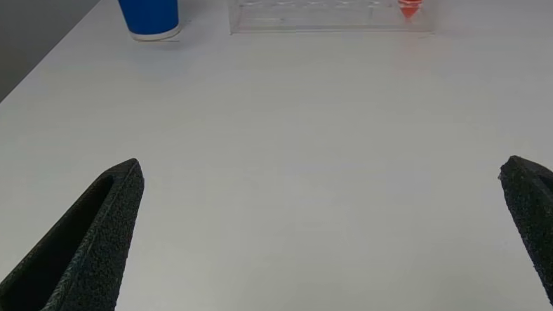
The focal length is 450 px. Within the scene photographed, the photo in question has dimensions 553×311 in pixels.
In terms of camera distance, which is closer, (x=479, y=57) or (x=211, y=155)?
(x=211, y=155)

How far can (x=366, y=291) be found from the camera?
0.250m

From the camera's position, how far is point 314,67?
1.552 ft

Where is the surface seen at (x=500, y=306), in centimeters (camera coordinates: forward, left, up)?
(23.8, -12.3, -8.3)

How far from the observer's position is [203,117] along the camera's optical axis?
1.319 ft

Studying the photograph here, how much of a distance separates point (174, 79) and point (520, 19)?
429 millimetres

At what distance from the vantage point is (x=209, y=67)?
1.580ft

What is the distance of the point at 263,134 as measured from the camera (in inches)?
14.82

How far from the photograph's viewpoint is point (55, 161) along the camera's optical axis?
1.179 feet

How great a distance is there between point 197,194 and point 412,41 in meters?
0.324

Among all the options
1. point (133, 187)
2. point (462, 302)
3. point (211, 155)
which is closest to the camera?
point (133, 187)

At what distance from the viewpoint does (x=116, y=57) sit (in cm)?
50.9

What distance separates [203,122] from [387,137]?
157 mm

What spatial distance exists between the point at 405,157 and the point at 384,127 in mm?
43

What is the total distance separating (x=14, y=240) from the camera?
0.294 metres

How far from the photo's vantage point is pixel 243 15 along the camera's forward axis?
0.559 m

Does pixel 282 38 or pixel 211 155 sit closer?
pixel 211 155

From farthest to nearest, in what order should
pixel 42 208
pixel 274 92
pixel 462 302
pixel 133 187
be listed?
pixel 274 92, pixel 42 208, pixel 462 302, pixel 133 187

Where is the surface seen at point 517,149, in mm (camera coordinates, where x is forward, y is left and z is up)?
(345, -188, 4)

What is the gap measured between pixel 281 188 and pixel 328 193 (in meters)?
0.034

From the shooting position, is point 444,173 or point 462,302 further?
point 444,173

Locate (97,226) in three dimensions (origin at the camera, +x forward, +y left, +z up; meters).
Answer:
(0.095, 0.037, -0.015)

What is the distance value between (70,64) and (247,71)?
0.193 m
